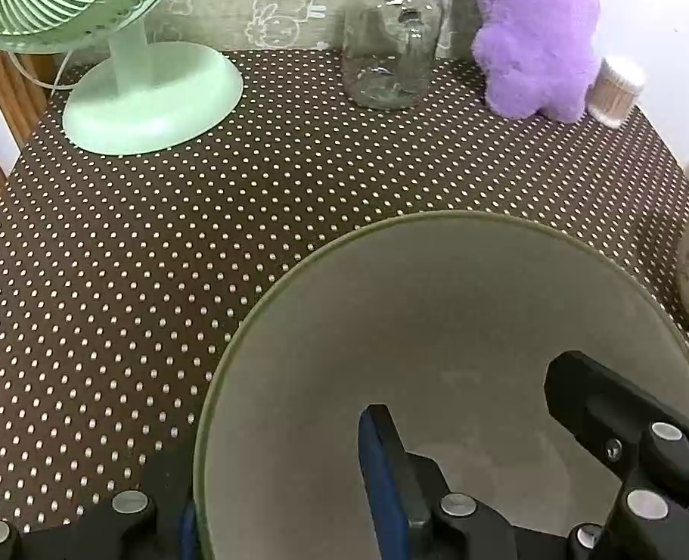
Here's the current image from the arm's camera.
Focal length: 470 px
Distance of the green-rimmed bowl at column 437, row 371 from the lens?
The depth is 13.8 centimeters.
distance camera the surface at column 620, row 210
Somewhere near 37.6 centimeters.
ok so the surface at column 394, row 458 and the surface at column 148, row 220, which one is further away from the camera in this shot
The surface at column 148, row 220 is deeper.
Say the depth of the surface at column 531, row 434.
About 14.5 centimeters from the camera.
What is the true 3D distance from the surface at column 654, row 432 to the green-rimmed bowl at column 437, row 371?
It comes to 7.7 centimeters.
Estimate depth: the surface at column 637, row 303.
Estimated at 11.0 centimeters.
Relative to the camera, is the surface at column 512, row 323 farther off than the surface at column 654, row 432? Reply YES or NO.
YES
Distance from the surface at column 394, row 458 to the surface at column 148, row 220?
roughly 27.5 centimeters
